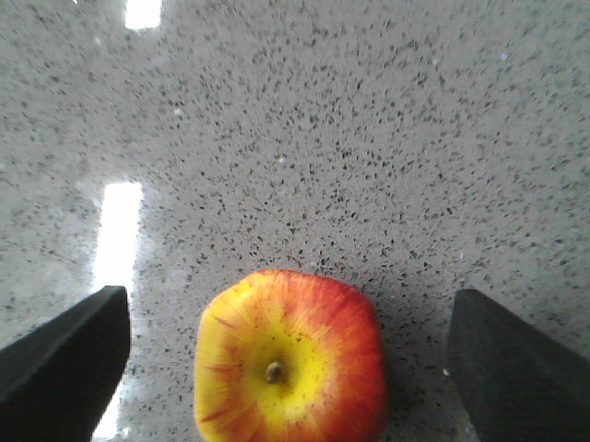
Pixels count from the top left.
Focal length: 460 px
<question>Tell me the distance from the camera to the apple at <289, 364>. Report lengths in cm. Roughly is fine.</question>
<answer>14</answer>
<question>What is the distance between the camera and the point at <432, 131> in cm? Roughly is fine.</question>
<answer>22</answer>
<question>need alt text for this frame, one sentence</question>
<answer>A red and yellow apple-like fruit on a speckled grey surface between two dark gripper fingers.</answer>
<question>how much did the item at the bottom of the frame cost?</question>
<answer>Can't tell, the photo doesn't show any price for it.</answer>
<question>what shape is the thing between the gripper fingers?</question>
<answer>It's roundish, with a small dip around the stub in the middle.</answer>
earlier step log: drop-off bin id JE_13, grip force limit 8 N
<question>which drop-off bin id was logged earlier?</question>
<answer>JE_13</answer>
